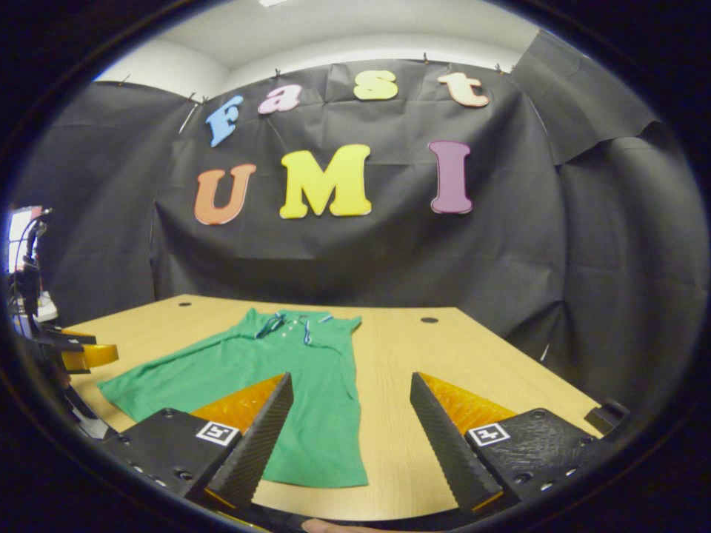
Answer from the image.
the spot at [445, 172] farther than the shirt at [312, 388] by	43 centimeters.
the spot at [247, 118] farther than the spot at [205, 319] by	32 centimeters.
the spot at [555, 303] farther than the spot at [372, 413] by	35 centimeters.
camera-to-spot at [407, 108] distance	76 centimeters.
